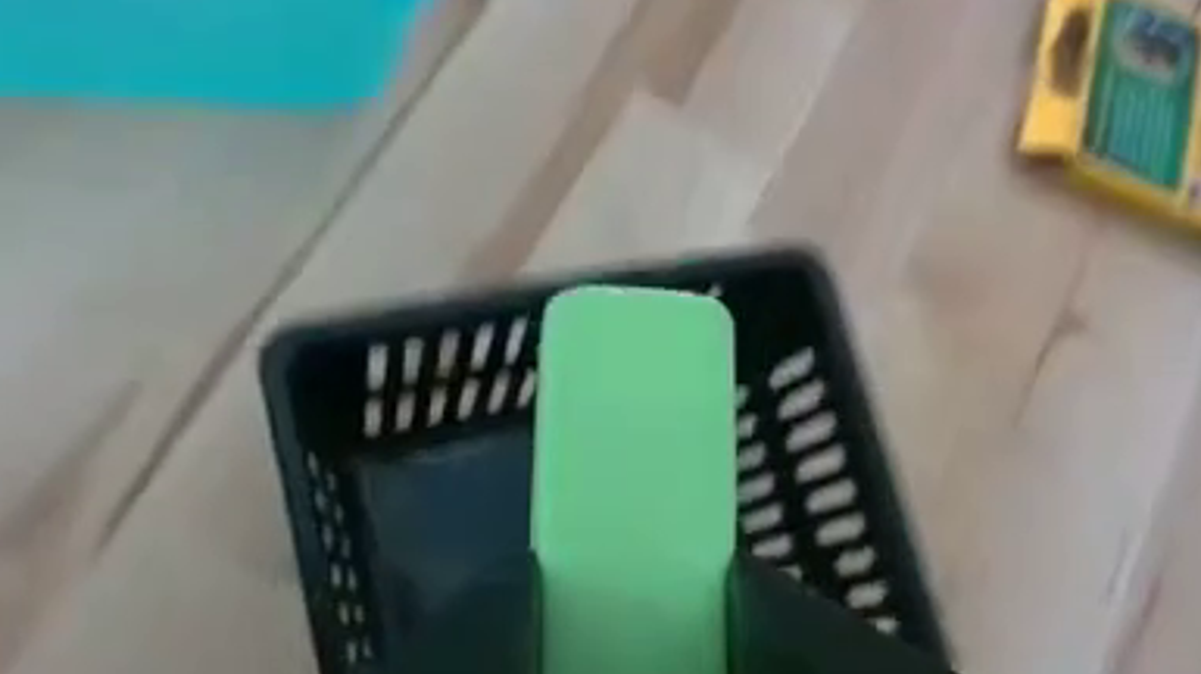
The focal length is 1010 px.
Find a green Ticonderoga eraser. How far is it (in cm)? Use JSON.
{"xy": [634, 407], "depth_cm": 10.7}
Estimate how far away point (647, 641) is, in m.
0.099
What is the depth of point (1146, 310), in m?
0.284
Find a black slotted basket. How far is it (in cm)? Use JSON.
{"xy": [397, 388], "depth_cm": 20.2}
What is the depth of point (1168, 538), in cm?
26.7
